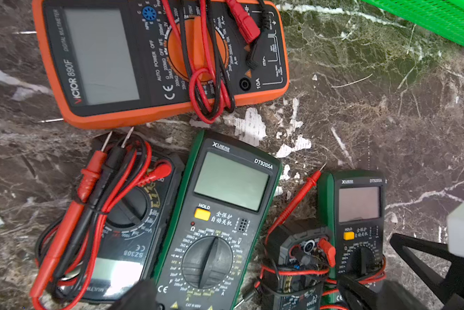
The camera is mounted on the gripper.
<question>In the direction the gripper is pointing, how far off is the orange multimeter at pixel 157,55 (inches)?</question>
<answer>It's 4.5in.</answer>
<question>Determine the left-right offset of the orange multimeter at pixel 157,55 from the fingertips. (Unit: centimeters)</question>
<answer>Probably 7.6cm to the left.</answer>
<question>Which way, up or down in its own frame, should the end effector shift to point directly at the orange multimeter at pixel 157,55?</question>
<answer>Go up.</answer>
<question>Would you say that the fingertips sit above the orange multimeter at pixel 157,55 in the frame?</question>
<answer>No.</answer>
